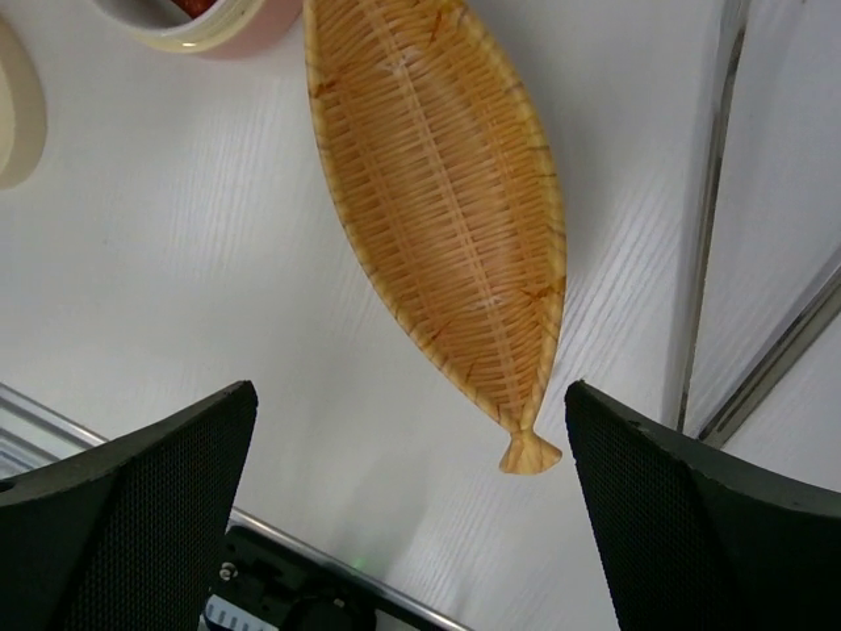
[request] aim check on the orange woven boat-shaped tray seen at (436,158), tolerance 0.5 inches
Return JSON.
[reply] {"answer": false}
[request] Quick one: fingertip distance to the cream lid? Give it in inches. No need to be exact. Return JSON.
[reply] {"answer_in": 13}
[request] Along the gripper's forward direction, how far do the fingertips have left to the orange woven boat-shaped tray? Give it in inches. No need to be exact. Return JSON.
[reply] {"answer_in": 6}
